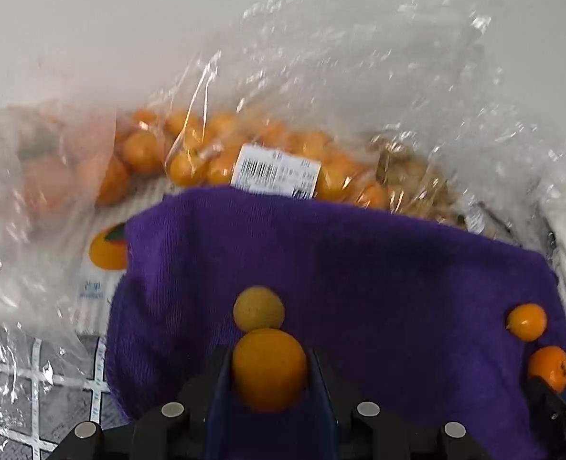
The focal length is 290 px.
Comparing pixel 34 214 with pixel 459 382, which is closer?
pixel 34 214

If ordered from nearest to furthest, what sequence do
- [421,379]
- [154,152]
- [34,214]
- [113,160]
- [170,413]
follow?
[170,413] < [34,214] < [421,379] < [113,160] < [154,152]

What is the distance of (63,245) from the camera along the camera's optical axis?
0.428 feet

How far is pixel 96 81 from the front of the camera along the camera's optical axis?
0.22m

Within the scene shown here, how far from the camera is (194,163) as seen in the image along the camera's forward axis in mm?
199

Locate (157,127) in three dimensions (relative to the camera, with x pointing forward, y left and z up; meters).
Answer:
(0.207, 0.095, 0.084)

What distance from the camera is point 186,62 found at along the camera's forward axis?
19.9 centimetres

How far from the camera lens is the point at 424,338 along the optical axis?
16.4 centimetres

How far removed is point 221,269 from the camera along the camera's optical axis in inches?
6.10

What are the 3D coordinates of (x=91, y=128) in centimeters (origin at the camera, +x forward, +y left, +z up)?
(16.8, 13.2, 7.9)

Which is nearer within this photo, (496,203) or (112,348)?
(112,348)

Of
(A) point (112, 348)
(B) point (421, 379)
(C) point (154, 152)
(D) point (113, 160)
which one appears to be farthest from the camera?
(C) point (154, 152)

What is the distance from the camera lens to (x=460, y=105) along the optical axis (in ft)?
0.75

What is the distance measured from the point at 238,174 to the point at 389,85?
0.15 metres

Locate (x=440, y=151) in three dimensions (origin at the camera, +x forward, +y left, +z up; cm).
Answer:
(23.1, -14.0, 7.5)

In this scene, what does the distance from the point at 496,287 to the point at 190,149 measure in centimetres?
27.0

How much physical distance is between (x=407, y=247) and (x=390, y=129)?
0.11m

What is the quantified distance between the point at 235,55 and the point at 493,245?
0.806 ft

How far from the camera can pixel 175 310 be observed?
0.399ft

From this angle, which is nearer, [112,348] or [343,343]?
[112,348]

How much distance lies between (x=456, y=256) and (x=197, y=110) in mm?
218

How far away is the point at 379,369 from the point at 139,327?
128mm

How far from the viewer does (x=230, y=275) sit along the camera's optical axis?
0.512 ft
